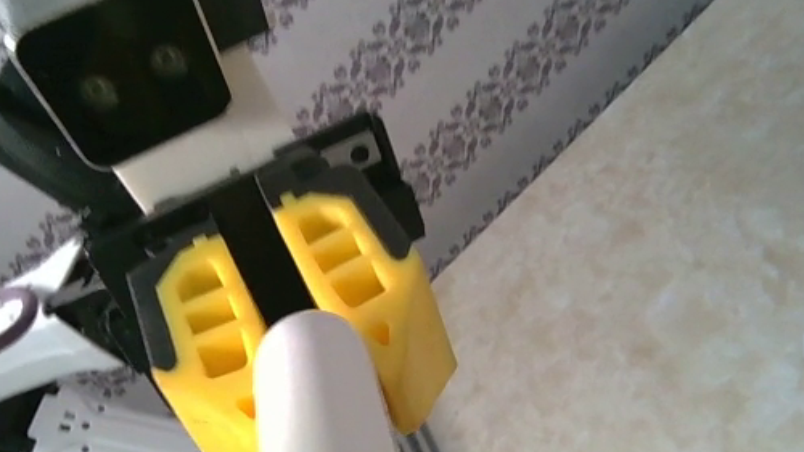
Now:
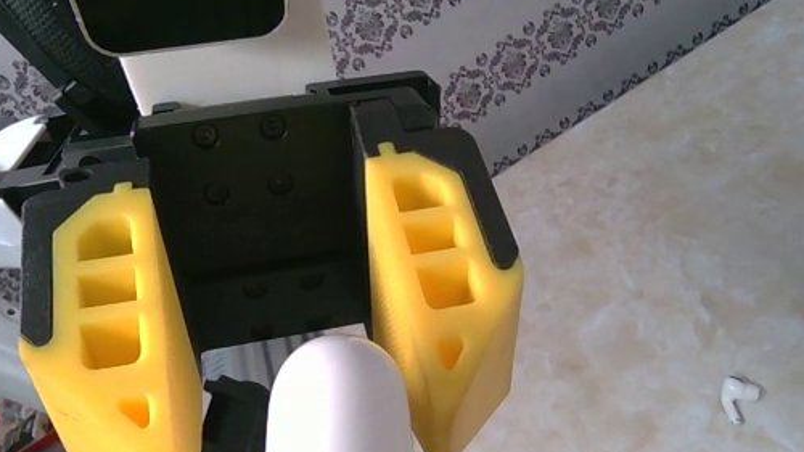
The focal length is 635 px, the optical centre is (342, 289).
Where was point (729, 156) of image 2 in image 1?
[765, 104]
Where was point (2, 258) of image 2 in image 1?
[74, 365]
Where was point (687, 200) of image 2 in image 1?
[730, 158]
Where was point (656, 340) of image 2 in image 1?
[726, 307]
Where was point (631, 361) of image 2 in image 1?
[703, 333]
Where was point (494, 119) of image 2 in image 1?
[522, 124]
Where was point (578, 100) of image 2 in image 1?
[602, 84]
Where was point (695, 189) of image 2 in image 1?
[736, 145]
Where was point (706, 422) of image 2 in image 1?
[795, 381]
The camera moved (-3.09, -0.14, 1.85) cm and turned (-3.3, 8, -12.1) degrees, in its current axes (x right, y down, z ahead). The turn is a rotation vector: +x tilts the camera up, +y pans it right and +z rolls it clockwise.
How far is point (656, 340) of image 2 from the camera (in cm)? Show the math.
Match in image 1: (726, 307)
Lens distortion: small
Without the rotation = (726, 307) rotated by (3.3, -8, 12.1) degrees = (606, 336)
Parallax in x = 606 - 656 = -50 px
Pixels from centre = 606 - 342 = 264 px
Depth = (focal length * move right - pixels from centre * move ahead) / parallax = (635 * (-3.09) - 264 * 1.85) / (-50) = (-1962.15 - 488.4) / (-50) = -2450.55 / (-50) = 49.0 cm
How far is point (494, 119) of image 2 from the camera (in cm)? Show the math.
Match in image 1: (522, 124)
Lens distortion: small
Without the rotation = (522, 124) rotated by (3.3, -8, 12.1) degrees = (465, 122)
Parallax in x = 465 - 494 = -29 px
Pixels from centre = 465 - 342 = 123 px
Depth = (focal length * move right - pixels from centre * move ahead) / parallax = (635 * (-3.09) - 123 * 1.85) / (-29) = (-1962.15 - 227.55) / (-29) = -2189.7 / (-29) = 75.5 cm
